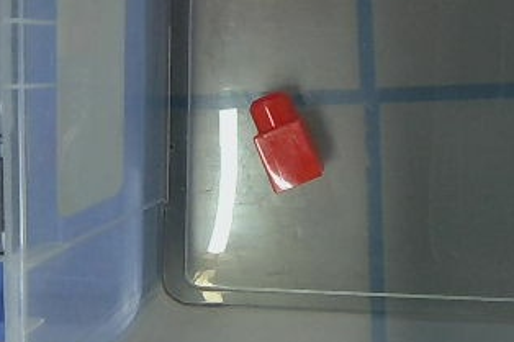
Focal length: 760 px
How much length does the red block located at (288, 154) have? approx. 5.7 cm
What distance is the red block located at (288, 154) from the camera at? approx. 45.3 cm
How far should the jaws open to grab the red block located at (288, 154)? approx. 3.2 cm
